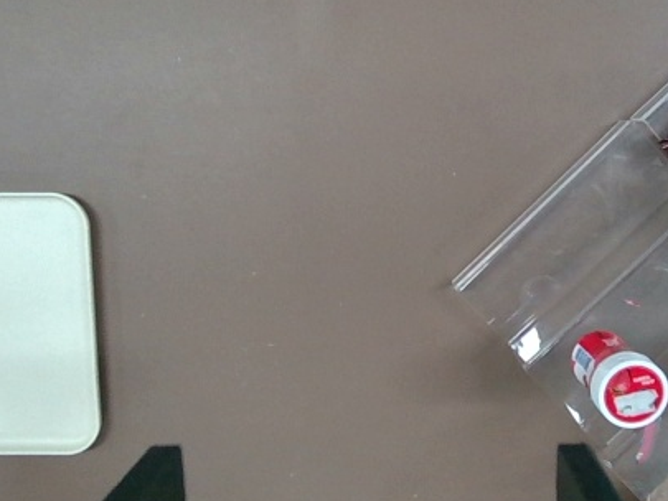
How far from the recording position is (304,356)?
0.65m

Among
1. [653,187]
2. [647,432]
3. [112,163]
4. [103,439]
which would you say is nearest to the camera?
[647,432]

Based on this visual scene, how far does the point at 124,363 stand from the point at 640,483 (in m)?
0.50

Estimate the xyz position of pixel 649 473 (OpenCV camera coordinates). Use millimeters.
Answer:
(281, 201, 566)

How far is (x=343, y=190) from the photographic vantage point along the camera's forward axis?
620 mm

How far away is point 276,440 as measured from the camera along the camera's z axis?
66.6 cm

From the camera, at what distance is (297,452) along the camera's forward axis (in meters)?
0.67

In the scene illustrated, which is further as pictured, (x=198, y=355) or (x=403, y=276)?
(x=198, y=355)

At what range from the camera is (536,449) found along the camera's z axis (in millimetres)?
631

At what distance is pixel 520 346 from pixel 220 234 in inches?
12.05

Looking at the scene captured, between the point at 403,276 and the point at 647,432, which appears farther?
the point at 403,276

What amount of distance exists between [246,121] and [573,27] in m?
0.31

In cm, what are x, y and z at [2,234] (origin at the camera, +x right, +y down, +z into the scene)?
(-31.1, -1.6, 66.9)

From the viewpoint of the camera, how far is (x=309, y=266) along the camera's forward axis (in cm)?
63.5

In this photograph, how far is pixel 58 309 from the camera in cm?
67.3

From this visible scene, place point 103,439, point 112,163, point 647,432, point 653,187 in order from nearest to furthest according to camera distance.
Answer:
point 647,432
point 653,187
point 112,163
point 103,439

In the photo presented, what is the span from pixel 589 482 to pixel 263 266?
0.54m

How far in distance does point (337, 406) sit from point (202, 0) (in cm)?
40.3

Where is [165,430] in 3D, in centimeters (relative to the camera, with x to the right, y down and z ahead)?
(-16.3, 17.8, 68.1)

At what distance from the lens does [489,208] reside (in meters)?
0.60

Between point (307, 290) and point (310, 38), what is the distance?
0.24 meters

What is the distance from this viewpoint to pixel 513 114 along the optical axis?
0.59 metres

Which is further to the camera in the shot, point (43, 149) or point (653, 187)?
point (43, 149)
